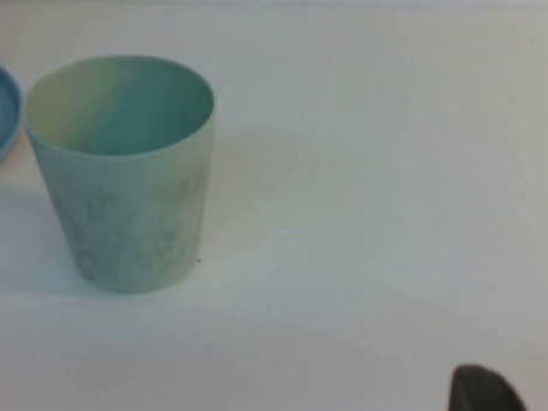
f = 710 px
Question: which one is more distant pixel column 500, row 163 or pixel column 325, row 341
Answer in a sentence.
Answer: My answer is pixel column 500, row 163.

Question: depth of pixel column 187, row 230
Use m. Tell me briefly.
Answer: Somewhere near 0.315m.

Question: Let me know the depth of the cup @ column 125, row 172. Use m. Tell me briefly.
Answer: 0.271m.

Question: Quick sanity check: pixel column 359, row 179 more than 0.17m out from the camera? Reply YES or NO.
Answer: YES

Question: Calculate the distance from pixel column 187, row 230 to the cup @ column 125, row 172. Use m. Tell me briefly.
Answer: Around 0.053m, point to point.

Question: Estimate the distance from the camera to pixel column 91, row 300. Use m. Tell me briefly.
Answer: Around 0.321m.

